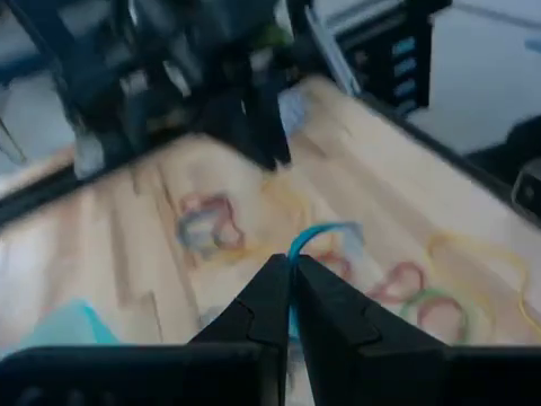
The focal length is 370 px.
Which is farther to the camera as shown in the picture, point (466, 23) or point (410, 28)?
point (466, 23)

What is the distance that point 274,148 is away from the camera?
1.021 ft

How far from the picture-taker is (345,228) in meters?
0.395

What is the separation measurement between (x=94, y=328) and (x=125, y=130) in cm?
36.4

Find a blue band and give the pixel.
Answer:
(306,235)

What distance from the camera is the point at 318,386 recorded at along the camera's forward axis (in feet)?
0.260

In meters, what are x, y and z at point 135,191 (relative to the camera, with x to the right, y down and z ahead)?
(-0.205, -0.018, 0.547)

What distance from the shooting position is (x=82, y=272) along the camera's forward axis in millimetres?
457

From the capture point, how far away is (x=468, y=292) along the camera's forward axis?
313 millimetres

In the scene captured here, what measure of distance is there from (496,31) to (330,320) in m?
2.382

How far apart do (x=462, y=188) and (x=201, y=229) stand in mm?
299

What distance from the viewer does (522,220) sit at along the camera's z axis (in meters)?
0.346

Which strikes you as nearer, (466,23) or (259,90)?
(259,90)

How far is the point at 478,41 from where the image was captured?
6.256ft

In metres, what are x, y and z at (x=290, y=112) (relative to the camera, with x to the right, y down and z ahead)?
(0.027, -0.129, 0.521)

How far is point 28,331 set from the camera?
41.4 centimetres

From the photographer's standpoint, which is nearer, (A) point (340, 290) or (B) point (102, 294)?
(A) point (340, 290)

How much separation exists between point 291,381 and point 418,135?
33.0 cm
